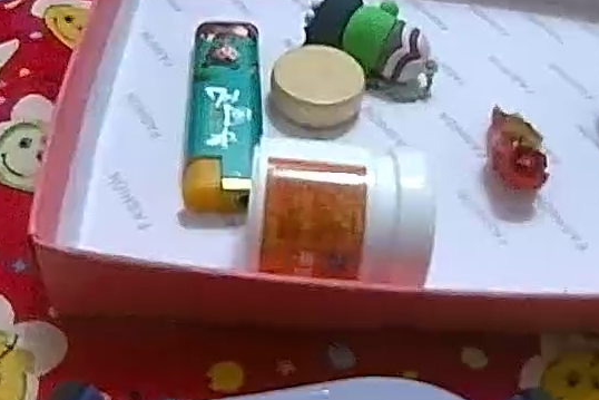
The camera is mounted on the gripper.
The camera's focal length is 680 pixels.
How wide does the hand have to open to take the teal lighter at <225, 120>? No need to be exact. Looks like 2 centimeters.
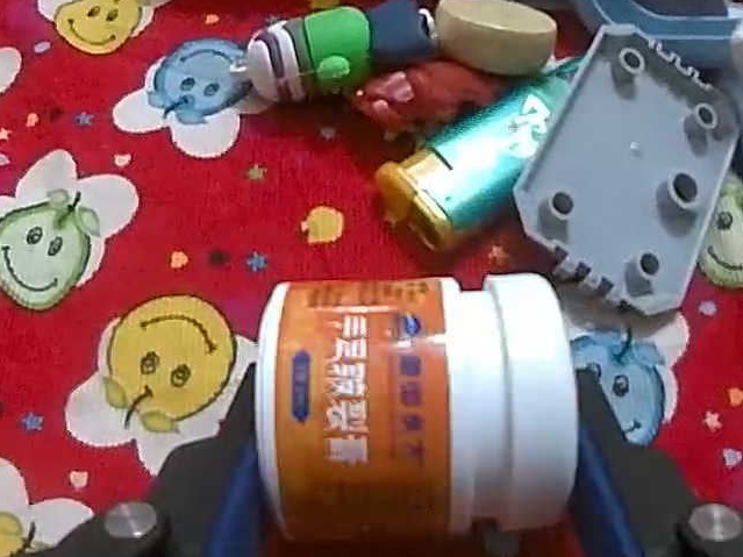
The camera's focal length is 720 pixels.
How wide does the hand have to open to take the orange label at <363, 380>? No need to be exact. Looks like 2 centimeters.
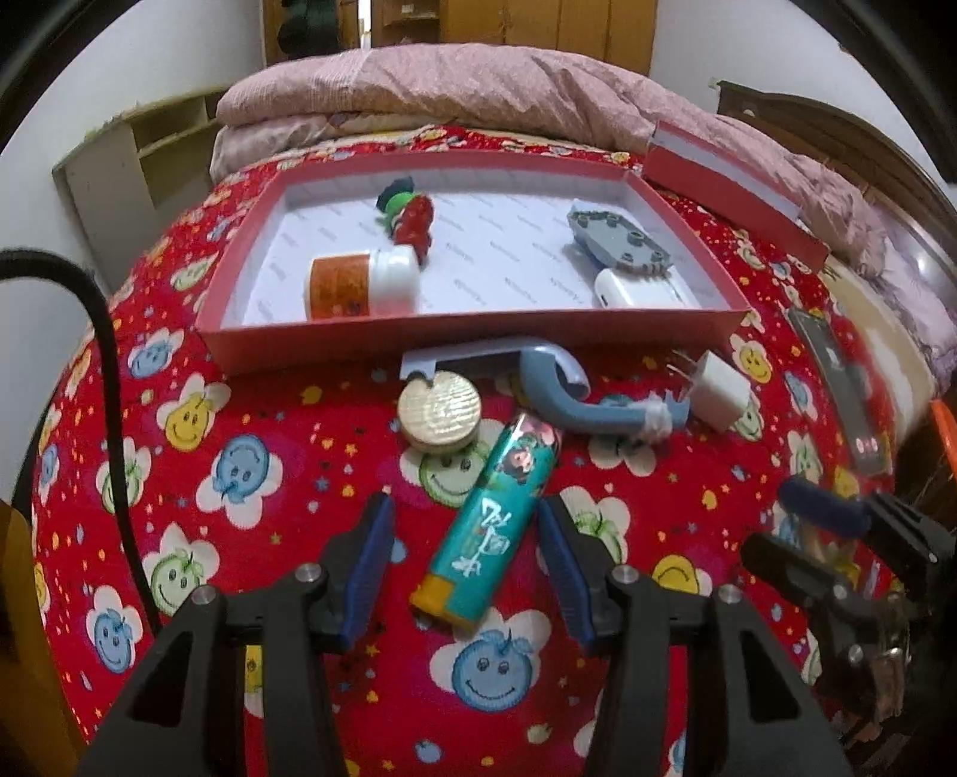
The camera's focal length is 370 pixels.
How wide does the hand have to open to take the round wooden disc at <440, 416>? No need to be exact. Looks like 3 centimeters.
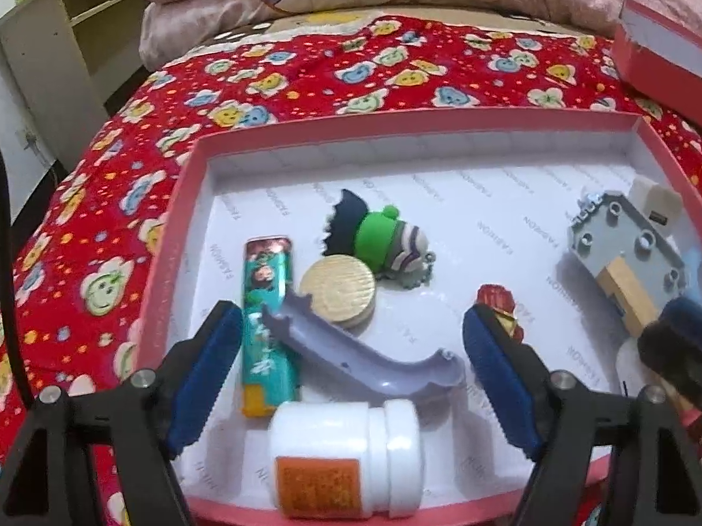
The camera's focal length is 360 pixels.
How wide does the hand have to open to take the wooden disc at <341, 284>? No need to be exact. Looks like 3 centimeters.
